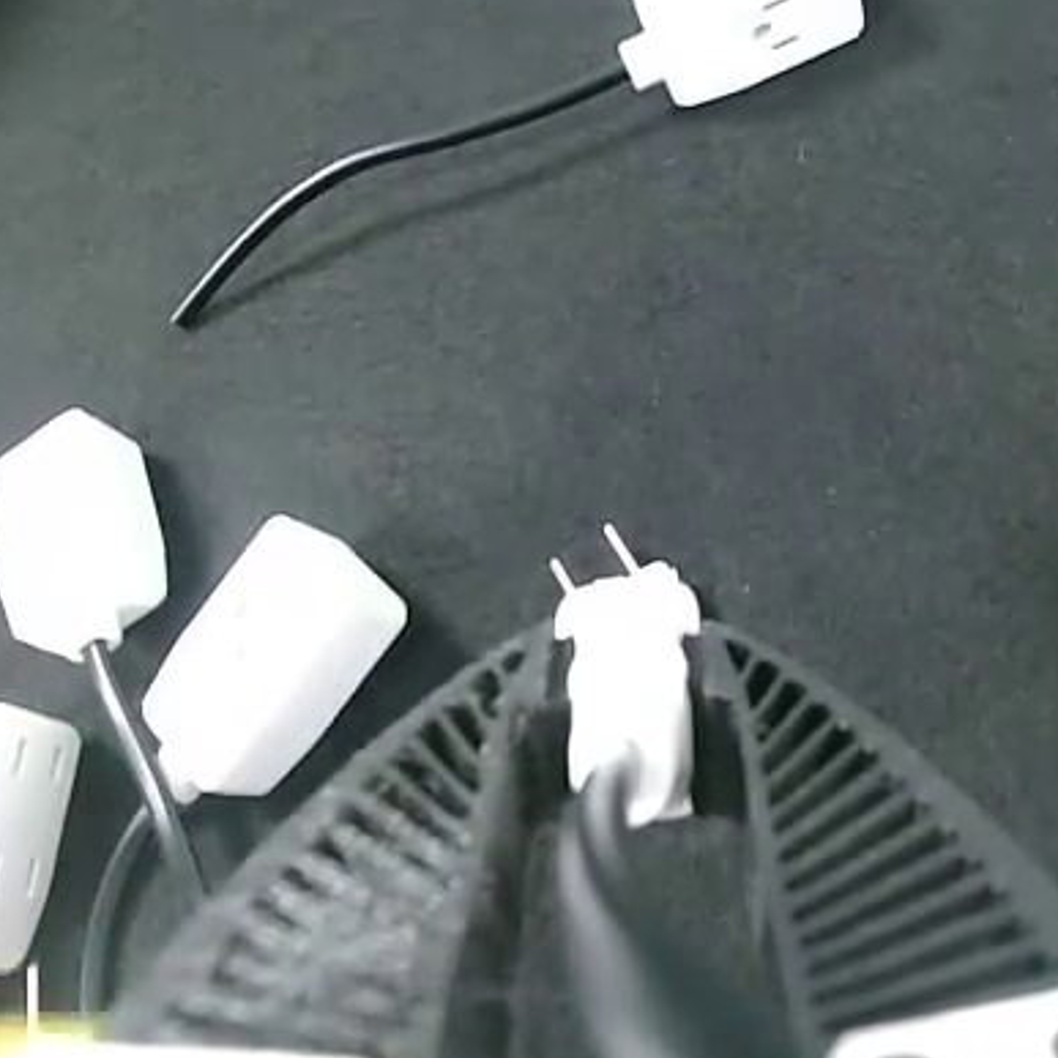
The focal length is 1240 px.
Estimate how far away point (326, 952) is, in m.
0.086
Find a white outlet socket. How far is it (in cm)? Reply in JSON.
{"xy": [744, 9], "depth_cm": 27.6}
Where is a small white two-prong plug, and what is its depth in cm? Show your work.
Position in the image: (627, 660)
Endpoints: (567, 679), (690, 669)
Size in the image = sqrt((690 - 567)^2 + (679 - 669)^2) = 123 px
Actual size: about 1.2 cm
Depth = focal length * actual size / size in the image = 1240 * 1.2 / 123 = 12.1 cm
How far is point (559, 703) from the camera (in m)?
0.120
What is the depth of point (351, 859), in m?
0.095
